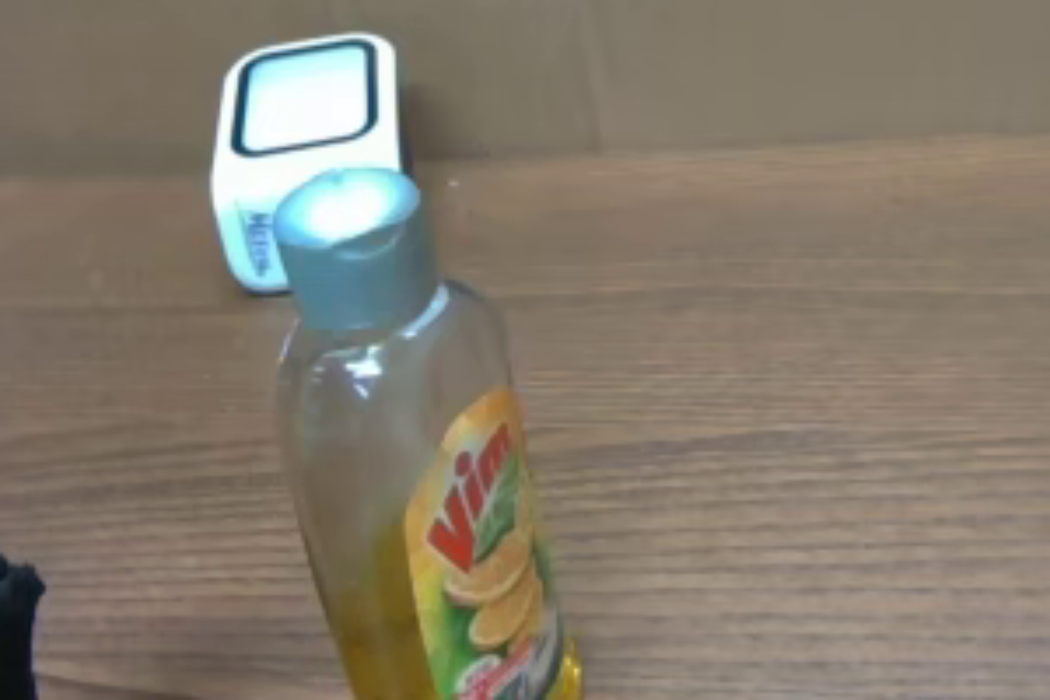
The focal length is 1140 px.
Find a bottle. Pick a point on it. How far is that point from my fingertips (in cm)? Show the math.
Where the fingertips would meet: pixel (628, 614), depth ~ 9.5 cm
Bottle: pixel (397, 397), depth ~ 24.0 cm
Forward = object depth - fingertip depth = 24.0 - 9.5 = 14.5 cm
Right of the fingertips ~ -4.9 cm
Down from the fingertips ~ 0.7 cm
Straight-line distance = sqrt(forward**2 + right**2 + down**2) = sqrt(14.5**2 + (-4.9)**2 + 0.7**2) = 15.3 cm
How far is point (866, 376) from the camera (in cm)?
43.0
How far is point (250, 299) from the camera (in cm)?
54.7
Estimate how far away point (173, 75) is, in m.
0.703
